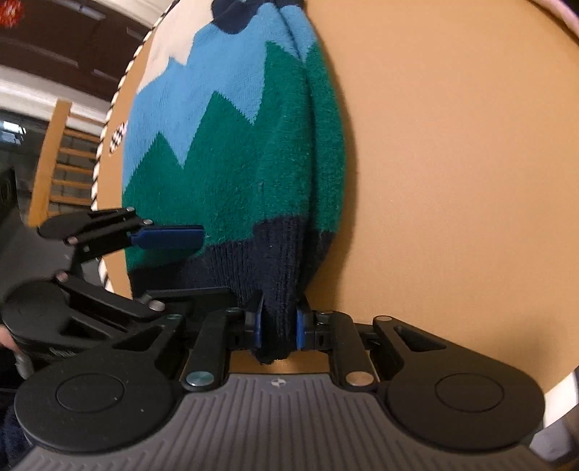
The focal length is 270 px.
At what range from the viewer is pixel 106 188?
0.41 meters

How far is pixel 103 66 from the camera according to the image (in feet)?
4.75

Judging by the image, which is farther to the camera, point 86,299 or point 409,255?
point 409,255

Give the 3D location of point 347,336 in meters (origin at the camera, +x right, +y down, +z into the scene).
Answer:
(0.021, 0.031, 0.079)

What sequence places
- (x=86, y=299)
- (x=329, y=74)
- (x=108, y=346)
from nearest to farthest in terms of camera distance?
(x=108, y=346), (x=86, y=299), (x=329, y=74)

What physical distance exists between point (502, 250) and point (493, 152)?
62mm

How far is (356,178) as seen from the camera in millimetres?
180

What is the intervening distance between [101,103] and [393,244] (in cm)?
251.1

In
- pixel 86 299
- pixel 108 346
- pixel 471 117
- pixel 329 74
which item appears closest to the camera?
pixel 108 346

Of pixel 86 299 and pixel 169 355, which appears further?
pixel 86 299

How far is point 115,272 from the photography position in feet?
1.17

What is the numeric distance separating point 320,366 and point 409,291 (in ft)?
0.23

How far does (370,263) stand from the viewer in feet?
0.56

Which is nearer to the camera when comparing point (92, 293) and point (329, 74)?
point (92, 293)

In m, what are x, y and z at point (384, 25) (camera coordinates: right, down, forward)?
(0.092, -0.188, 0.170)

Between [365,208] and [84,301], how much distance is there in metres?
0.17

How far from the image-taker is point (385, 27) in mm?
170

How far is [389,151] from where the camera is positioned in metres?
0.17

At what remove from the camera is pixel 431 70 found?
0.498 feet

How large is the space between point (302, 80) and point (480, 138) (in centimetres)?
13.0

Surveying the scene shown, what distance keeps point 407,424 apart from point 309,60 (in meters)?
0.22

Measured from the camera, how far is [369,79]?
18.0 centimetres

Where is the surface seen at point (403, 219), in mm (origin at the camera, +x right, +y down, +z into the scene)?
(79, -12, 160)
